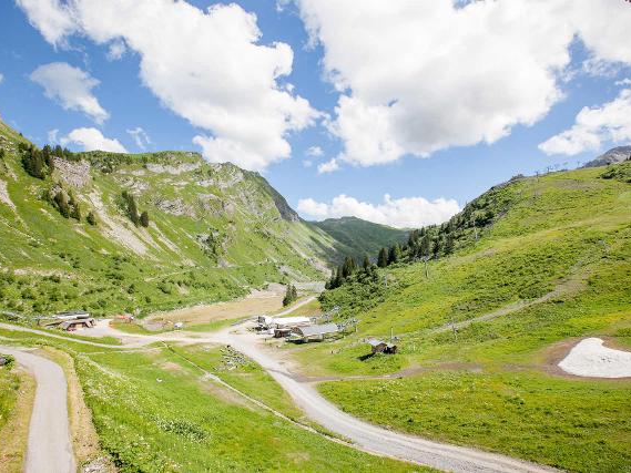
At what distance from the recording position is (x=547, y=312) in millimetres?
63978

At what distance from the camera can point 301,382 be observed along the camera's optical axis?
190 ft

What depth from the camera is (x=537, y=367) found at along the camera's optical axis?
4762 cm

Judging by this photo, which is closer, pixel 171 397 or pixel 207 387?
pixel 171 397

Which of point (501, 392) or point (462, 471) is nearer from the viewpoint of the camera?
point (462, 471)

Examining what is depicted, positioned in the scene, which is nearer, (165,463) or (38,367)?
(165,463)

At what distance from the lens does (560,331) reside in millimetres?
55920

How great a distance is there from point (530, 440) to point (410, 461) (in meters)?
11.0

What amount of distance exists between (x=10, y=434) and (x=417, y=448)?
3142 cm

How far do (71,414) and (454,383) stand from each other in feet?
137

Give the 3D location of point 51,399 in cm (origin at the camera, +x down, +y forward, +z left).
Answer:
(1098, 2420, 1775)

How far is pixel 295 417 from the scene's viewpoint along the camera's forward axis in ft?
139

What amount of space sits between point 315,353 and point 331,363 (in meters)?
9.70

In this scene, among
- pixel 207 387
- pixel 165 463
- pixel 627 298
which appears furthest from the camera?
pixel 627 298

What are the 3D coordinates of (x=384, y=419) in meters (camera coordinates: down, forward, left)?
(20.81, 40.78, -7.82)

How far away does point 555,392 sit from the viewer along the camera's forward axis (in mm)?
39378

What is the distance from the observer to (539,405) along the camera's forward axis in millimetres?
36946

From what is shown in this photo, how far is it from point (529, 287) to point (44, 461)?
8305 cm

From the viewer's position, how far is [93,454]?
57.9ft

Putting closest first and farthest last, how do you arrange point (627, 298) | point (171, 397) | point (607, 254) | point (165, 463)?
point (165, 463) → point (171, 397) → point (627, 298) → point (607, 254)

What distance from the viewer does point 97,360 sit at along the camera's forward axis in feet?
175

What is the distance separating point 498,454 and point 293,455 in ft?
58.9

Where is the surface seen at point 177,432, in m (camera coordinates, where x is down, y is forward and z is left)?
(14.58, 26.67, 10.19)
